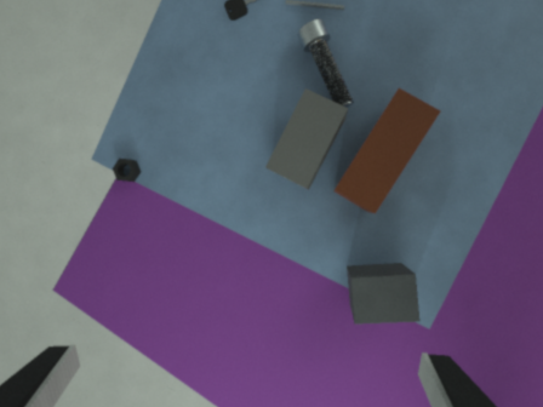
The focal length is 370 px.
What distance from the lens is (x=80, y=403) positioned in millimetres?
1170

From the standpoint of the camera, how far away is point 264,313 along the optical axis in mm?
423

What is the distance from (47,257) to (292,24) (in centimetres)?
112.5

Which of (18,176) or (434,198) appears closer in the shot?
(434,198)

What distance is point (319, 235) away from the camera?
0.414m

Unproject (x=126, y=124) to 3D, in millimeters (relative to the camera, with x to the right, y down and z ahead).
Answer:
(-173, -95, 447)

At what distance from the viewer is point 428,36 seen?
0.398 meters

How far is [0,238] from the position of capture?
3.972 ft

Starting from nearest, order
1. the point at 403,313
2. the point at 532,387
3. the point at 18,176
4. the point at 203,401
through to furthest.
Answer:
the point at 403,313 < the point at 532,387 < the point at 203,401 < the point at 18,176

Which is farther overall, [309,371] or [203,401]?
[203,401]

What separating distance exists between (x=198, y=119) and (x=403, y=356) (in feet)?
1.138

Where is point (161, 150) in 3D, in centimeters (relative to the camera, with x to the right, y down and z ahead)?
(-12.9, -6.2, 44.0)

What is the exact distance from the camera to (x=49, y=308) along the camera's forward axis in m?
1.186

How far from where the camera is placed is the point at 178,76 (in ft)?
1.435

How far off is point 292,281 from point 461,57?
11.78 inches

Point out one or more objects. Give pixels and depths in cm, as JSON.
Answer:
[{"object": "bolt", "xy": [323, 58], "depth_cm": 39.0}, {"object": "nut", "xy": [120, 170], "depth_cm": 44.0}, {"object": "block", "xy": [307, 138], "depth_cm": 37.0}, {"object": "key", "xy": [241, 5], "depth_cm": 42.3}]

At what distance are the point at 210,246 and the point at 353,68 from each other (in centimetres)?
25.5

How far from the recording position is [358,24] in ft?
1.339
